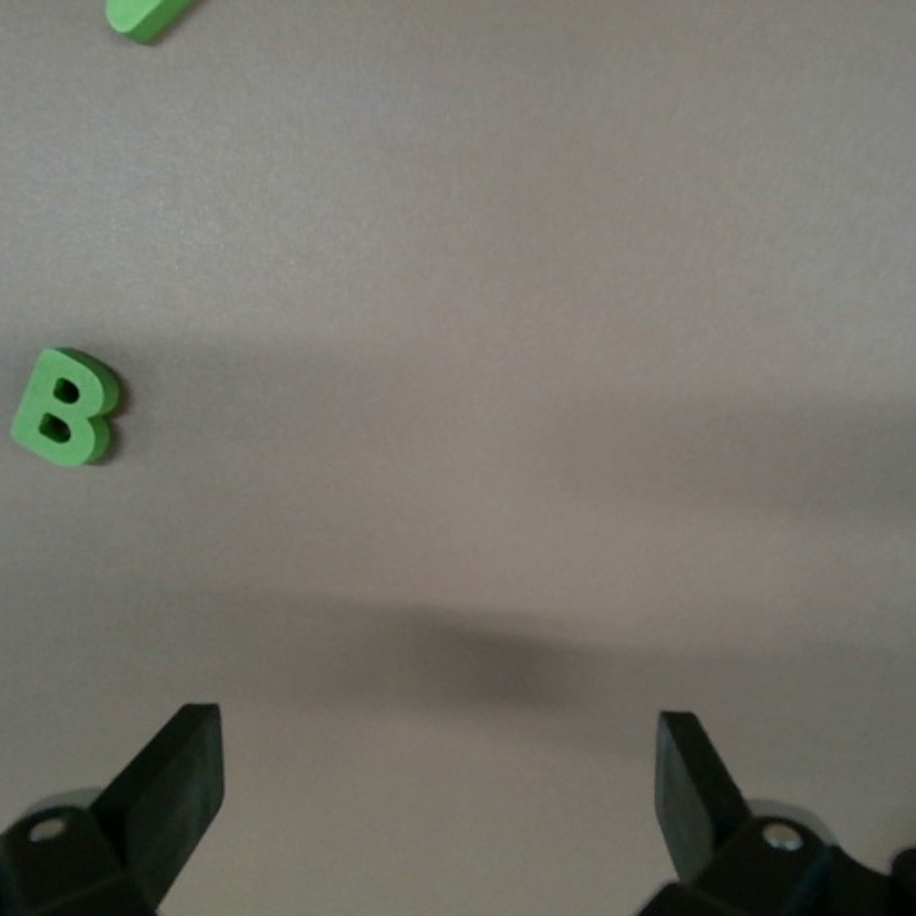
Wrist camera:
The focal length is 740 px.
[request] How much is the width of the green letter @ (71, 392)?
[reply] 2.4 centimeters.
